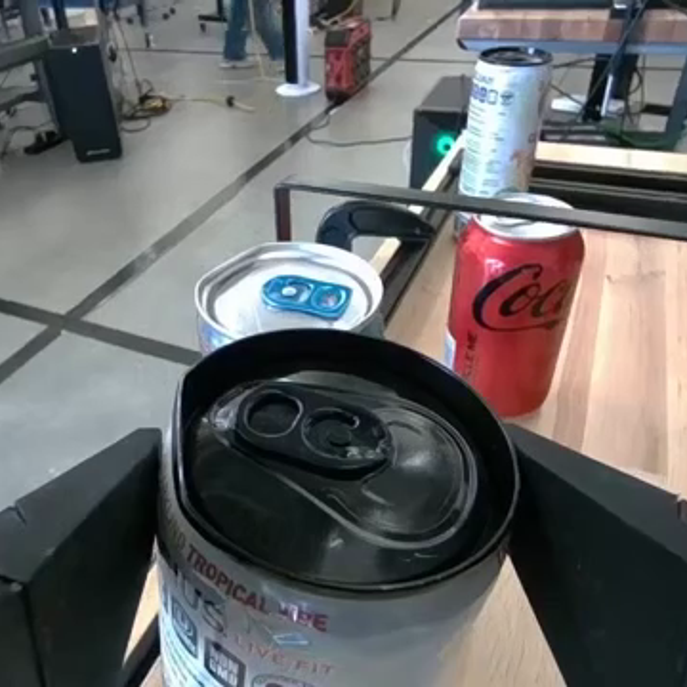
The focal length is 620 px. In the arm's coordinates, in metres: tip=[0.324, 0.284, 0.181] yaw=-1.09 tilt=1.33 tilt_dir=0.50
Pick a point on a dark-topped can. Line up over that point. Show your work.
Dark-topped can: pixel (338, 500)
Going straight down, the gripper lands at: (330, 457)
Gap right in the picture ≈ 0.000 m
Gap up in the picture ≈ -0.017 m
Picture right, in the arm's axes = (cos(yaw), sin(yaw)) = (cos(-1.09), sin(-1.09)) = (0.462, -0.887)
Picture up, in the arm's axes = (-sin(yaw), cos(yaw)) = (0.887, 0.462)
Move = gap right × picture right + gap up × picture up = 0.000 × (0.462, -0.887) + (-0.017) × (0.887, 0.462) = (-0.015, -0.008) m
Target = tip + move = (0.324, 0.284) + (-0.015, -0.008) = (0.309, 0.276) m
Length of the move = √((-0.015)² + (-0.008)²) = 0.017 m
Lined up already (within 0.02 m)? 0.017 < 0.02, so yes
